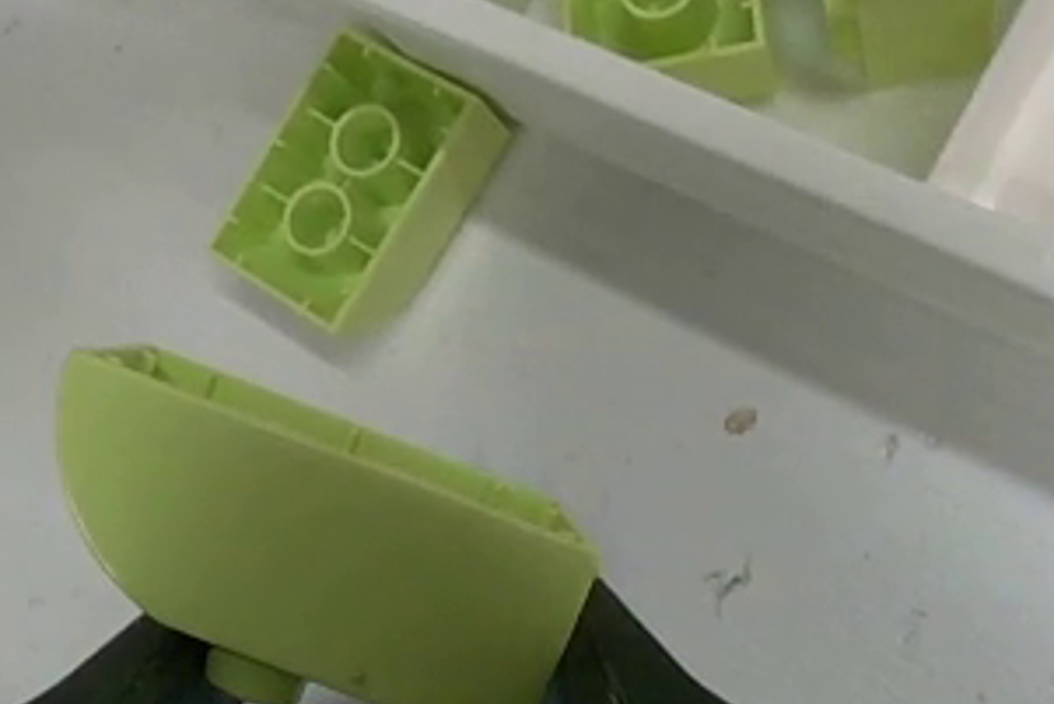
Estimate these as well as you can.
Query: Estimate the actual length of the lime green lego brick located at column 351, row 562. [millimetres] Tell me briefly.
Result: 44 mm or so.
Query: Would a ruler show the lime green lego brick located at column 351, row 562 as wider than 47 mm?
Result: no
